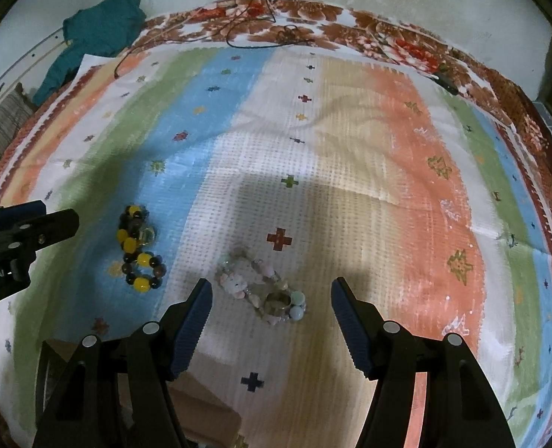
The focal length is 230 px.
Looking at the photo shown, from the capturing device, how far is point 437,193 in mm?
218

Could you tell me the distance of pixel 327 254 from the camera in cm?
18.4

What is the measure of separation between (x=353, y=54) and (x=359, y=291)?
1.735 ft

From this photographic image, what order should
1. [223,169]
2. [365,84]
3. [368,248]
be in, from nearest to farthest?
[368,248]
[223,169]
[365,84]

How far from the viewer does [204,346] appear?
14.7cm

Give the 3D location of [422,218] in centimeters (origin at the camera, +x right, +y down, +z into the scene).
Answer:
(14.9, -0.6, 20.1)

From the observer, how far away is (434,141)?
0.27 m

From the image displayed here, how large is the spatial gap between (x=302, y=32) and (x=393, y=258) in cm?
60.1

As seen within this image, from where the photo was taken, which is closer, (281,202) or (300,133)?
(281,202)

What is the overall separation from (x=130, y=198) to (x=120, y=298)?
0.10 m

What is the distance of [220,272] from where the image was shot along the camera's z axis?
174 mm

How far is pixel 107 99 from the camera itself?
31.2 centimetres

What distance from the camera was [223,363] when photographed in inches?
5.60

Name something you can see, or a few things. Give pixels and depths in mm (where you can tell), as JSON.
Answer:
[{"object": "ring", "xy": [264, 289]}, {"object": "brown box", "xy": [201, 405], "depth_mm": 125}]

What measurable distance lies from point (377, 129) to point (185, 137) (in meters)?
0.24

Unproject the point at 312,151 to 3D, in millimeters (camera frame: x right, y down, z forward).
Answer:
(38, -77, 231)

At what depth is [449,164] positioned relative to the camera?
9.65 inches

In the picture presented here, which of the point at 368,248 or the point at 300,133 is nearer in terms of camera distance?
the point at 368,248
